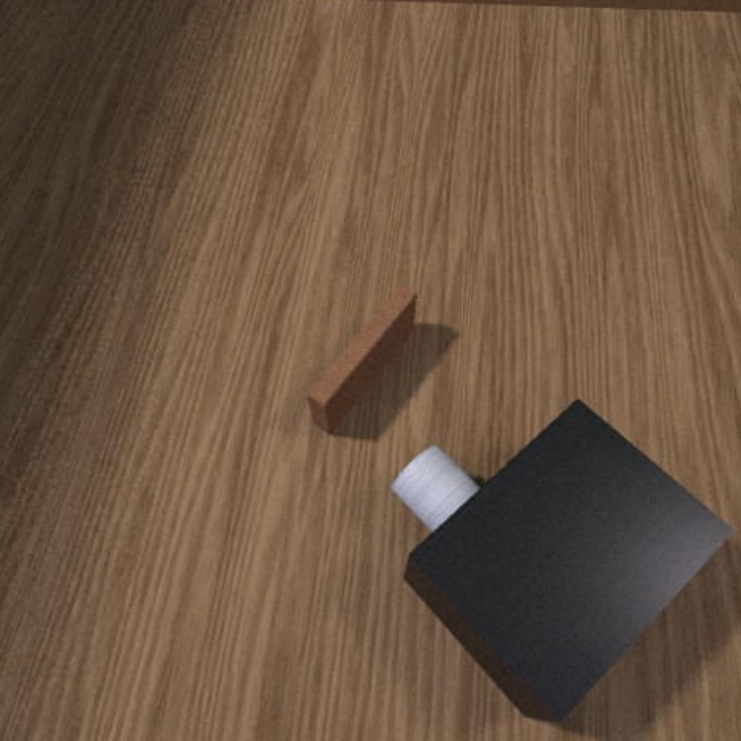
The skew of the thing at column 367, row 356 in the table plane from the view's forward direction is 37 degrees.
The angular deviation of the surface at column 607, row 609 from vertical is 90 degrees.
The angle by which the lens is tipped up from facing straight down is 27 degrees.
